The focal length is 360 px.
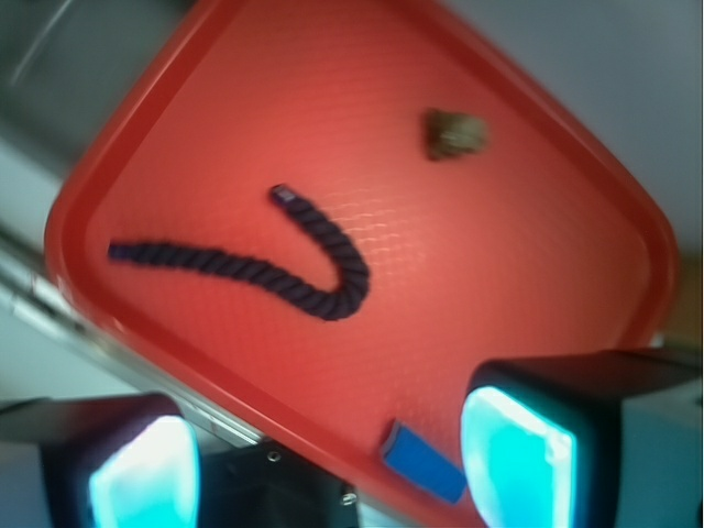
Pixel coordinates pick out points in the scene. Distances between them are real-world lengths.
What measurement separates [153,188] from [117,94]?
6.7 cm

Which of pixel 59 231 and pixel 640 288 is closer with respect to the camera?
pixel 59 231

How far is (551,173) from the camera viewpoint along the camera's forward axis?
25.9 centimetres

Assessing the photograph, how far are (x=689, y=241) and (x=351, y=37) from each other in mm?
315

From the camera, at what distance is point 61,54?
0.213 m

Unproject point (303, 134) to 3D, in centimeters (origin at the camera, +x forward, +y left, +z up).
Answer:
(23.0, 2.0, 8.6)

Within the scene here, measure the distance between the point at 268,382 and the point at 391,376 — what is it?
83mm

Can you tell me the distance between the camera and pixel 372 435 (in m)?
0.249

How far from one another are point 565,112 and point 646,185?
0.093 metres

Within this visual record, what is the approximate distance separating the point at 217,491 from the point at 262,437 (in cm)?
4.3

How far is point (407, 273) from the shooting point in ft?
0.805

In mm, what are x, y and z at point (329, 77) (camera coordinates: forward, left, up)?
(230, 3, 124)

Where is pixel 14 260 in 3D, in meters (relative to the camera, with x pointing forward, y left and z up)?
(0.205, 0.194, 0.006)

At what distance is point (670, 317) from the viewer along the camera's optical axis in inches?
10.60

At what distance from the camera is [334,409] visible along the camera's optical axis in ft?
0.799

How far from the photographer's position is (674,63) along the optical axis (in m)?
0.261

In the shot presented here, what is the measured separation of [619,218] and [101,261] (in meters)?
0.373

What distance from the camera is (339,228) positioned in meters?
0.230

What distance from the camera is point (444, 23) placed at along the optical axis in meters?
0.233
